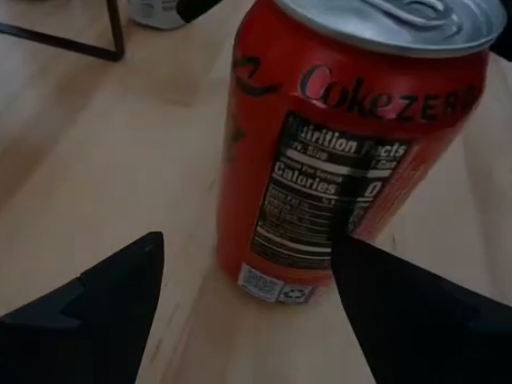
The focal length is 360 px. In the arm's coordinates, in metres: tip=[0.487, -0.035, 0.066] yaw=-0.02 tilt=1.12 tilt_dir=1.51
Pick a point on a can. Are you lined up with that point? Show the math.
Can: at (360, 65)
Going straight down, the gripper lands at: (251, 251)
Gap right in the image ≈ 0.013 m
Gap up in the image ≈ 0.004 m
Image right, in the arm's axes = (cos(yaw), sin(yaw)) = (cos(-0.02), sin(-0.02)) = (1.000, -0.020)
Image up, in the arm's axes = (-sin(yaw), cos(yaw)) = (0.020, 1.000)
Move = gap right × image right + gap up × image up = 0.013 × (1.000, -0.020) + 0.004 × (0.020, 1.000) = (0.013, 0.004) m
Target = tip + move = (0.487, -0.035) + (0.013, 0.004) = (0.500, -0.031) m
Distance to move = √(0.013² + 0.004²) = 0.014 m
Lined up (within 0.02 m)? 0.014 < 0.02, so yes
